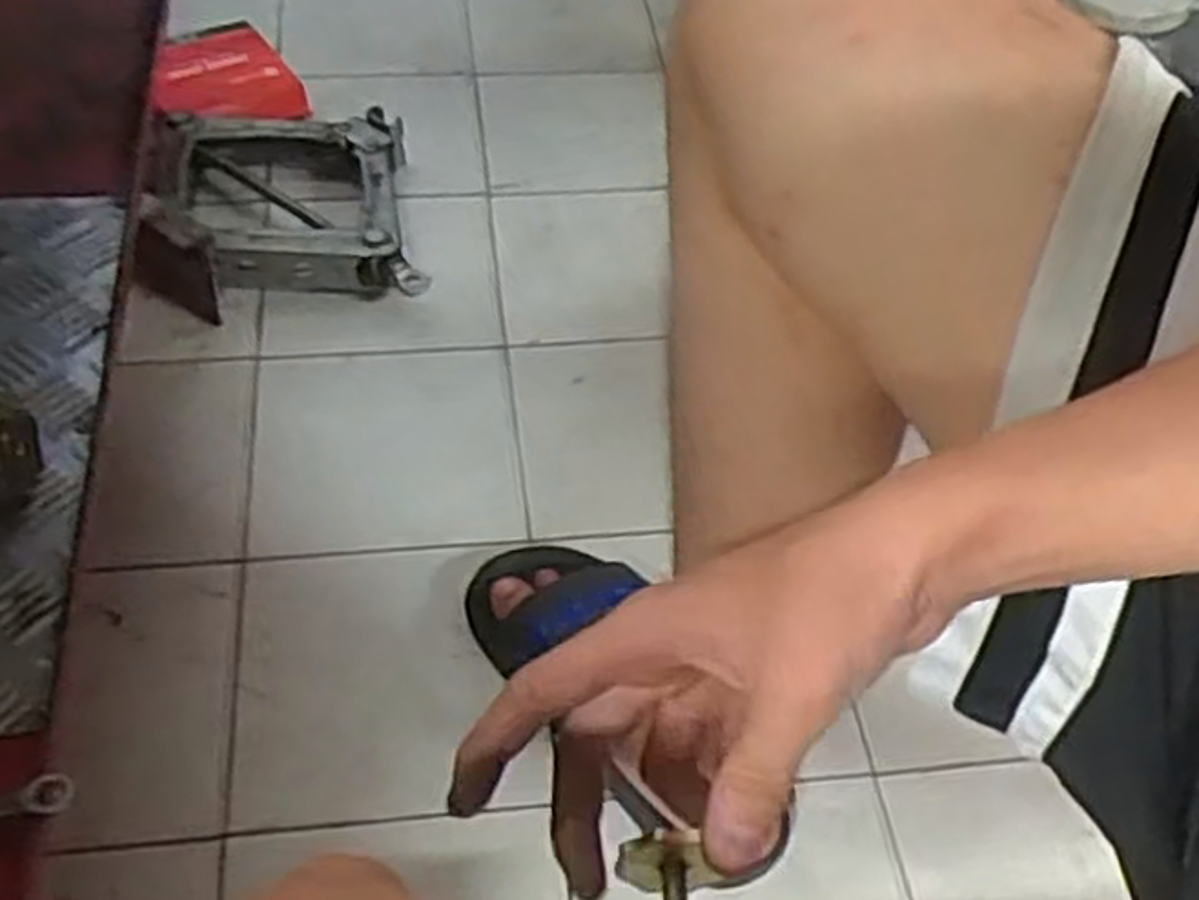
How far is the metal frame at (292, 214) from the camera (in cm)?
104.2
